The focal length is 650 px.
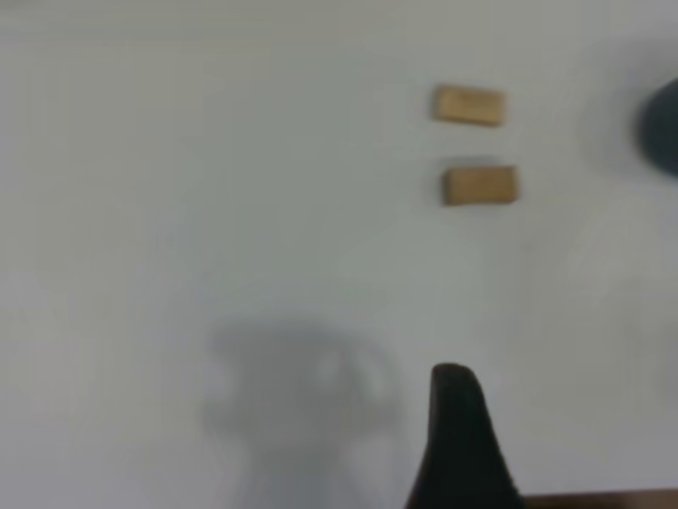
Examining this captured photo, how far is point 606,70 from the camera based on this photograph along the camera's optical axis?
2.032ft

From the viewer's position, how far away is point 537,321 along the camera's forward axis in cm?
58.5

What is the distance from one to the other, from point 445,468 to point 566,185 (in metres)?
0.56

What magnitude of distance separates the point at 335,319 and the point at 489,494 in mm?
503

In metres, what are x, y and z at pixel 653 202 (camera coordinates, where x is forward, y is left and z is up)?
(0.602, -0.282, 0.055)

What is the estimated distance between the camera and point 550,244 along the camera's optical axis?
59.6 cm

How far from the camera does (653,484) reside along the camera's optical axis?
566 millimetres

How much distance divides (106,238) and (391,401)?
0.30 metres

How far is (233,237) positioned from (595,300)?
333mm

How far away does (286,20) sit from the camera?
2.049ft

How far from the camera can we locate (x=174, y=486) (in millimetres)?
566

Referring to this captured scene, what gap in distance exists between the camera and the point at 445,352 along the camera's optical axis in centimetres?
58.1

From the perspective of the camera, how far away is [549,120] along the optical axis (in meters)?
0.61

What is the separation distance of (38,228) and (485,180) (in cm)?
40.6

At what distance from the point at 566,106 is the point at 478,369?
260 mm

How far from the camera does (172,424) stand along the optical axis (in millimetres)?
573

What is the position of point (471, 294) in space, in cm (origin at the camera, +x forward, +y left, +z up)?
(58.9, -11.4, -2.9)

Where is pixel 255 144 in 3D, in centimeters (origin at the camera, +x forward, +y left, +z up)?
(60.8, 8.5, 11.0)
